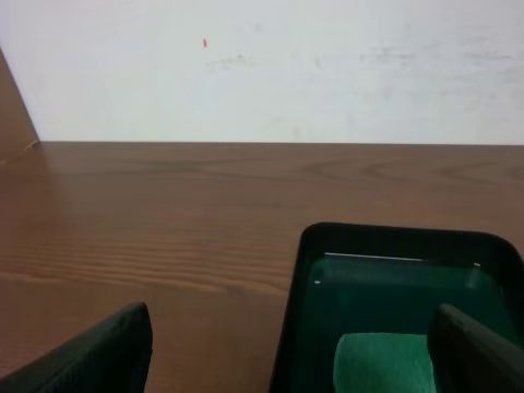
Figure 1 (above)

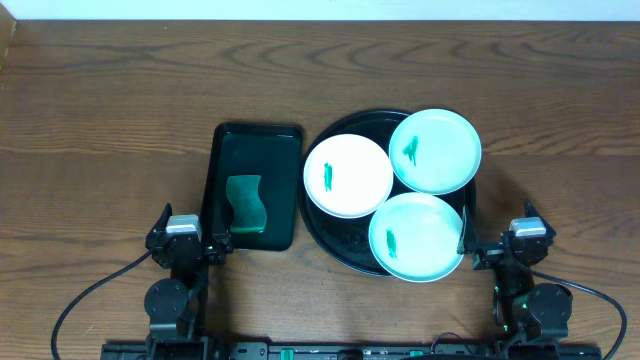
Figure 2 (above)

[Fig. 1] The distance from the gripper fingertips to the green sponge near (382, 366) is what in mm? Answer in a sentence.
The distance from the fingertips to the green sponge near (382, 366) is 159 mm.
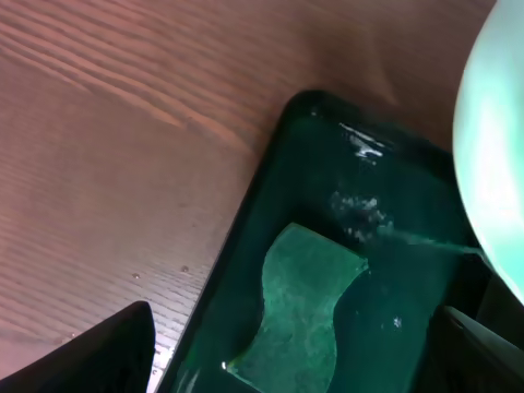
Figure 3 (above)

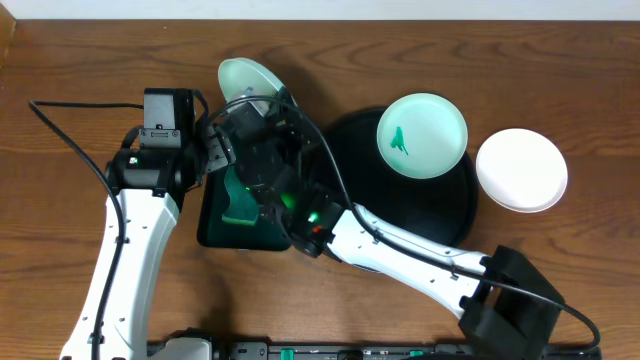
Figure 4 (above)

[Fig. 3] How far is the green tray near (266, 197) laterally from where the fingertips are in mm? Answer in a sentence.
The sideways correction needed to align the end effector with the green tray near (266, 197) is 19 mm left.
